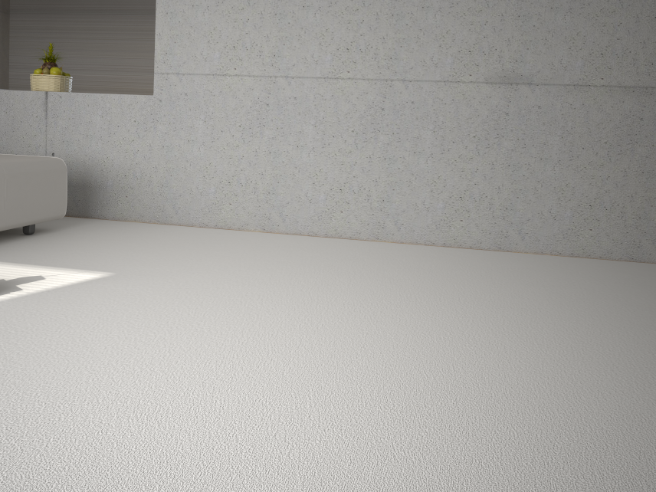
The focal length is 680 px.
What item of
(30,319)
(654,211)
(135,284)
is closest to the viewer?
(30,319)

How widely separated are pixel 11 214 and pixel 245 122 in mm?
1782

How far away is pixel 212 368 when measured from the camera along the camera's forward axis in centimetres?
230

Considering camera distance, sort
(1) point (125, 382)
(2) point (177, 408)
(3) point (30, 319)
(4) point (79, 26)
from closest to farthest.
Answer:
(2) point (177, 408), (1) point (125, 382), (3) point (30, 319), (4) point (79, 26)

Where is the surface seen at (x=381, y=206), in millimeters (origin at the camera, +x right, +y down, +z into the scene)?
(392, -293, 4996)

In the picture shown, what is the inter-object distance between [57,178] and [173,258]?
1264 mm

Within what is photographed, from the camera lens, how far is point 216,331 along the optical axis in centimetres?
269

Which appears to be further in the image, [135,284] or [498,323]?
[135,284]

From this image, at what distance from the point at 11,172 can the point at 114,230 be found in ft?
3.10

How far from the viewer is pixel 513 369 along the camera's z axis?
2446 mm

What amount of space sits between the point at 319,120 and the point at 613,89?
6.74 ft

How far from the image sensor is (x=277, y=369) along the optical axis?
2.31 meters

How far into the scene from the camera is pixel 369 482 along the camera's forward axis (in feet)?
5.35

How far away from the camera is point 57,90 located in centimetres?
570

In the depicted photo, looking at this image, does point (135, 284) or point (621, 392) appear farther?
point (135, 284)

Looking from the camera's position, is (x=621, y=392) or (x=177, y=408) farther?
(x=621, y=392)

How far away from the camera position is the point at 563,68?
4595 mm

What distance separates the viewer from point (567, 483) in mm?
1679

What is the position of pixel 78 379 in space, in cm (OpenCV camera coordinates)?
(-77, 41, 214)

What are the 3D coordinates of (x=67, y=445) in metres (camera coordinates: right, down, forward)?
(-0.64, 0.49, 1.72)

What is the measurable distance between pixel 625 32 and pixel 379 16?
167 cm

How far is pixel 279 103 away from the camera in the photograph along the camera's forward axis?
5.02 m

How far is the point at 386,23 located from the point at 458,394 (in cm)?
331
